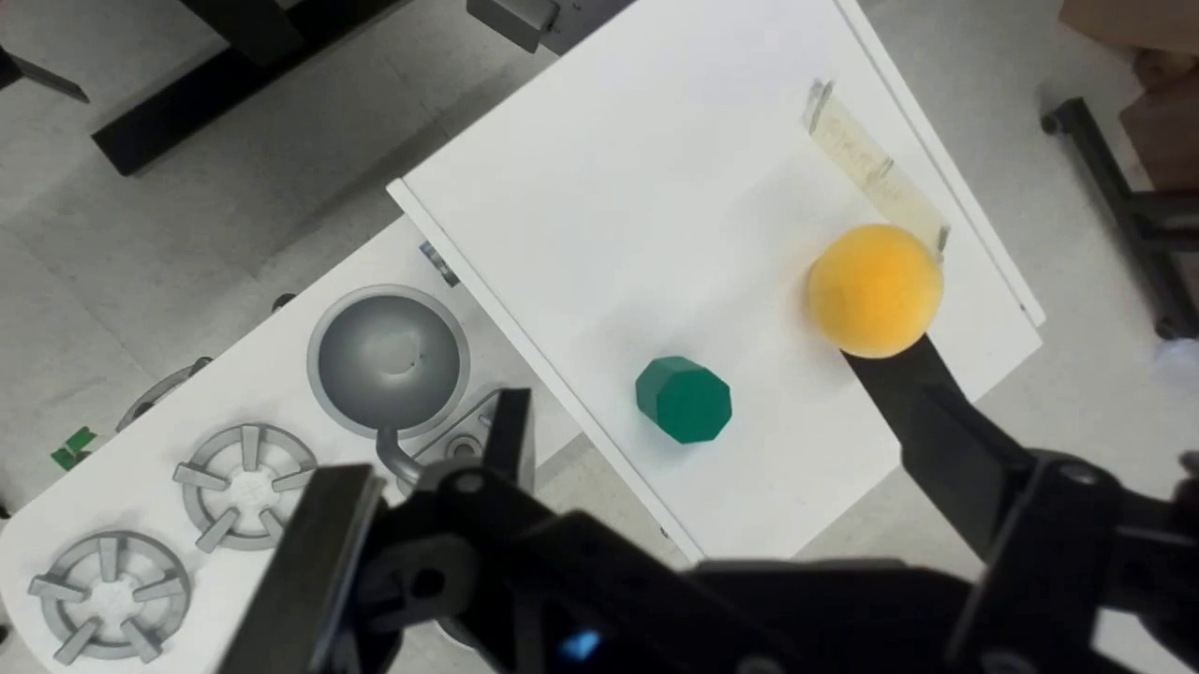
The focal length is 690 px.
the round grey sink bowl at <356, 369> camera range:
0.72 m
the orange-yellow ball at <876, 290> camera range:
0.32 m
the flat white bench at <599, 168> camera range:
0.35 m
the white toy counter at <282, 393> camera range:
0.69 m
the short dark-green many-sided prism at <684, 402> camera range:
0.33 m
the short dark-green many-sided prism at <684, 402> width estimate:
0.05 m
